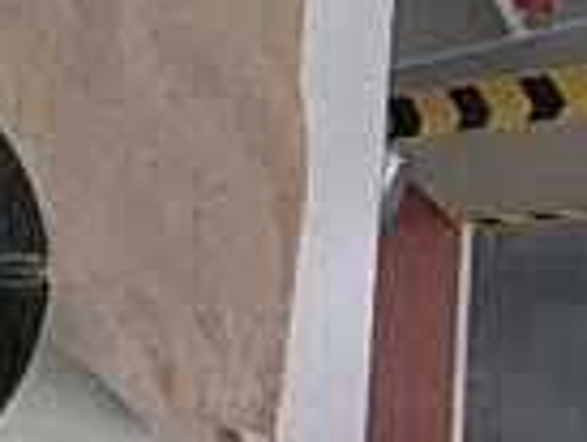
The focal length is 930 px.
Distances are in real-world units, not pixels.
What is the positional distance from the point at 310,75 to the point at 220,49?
0.106 m

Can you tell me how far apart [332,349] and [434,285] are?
2497 millimetres

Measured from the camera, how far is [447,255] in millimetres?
3126

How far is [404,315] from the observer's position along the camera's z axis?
2.757 metres

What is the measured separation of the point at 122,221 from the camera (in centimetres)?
37.5

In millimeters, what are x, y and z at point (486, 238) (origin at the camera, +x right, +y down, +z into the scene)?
(739, 68, 3506)

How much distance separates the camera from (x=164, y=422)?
1.254ft

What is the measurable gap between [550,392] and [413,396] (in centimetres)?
164.9

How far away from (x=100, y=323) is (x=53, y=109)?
8.1cm

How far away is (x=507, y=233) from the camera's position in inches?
148.40

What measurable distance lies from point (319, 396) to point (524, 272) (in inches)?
139.67

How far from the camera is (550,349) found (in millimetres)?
4215

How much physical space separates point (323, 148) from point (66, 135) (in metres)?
0.224

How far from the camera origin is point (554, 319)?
4.308 metres

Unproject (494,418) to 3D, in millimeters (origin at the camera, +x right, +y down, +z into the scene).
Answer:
(763, 745, 3435)

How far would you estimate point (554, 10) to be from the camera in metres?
2.305

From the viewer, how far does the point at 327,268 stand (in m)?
0.546

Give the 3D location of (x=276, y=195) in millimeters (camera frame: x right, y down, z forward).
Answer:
(-8, -12, 477)
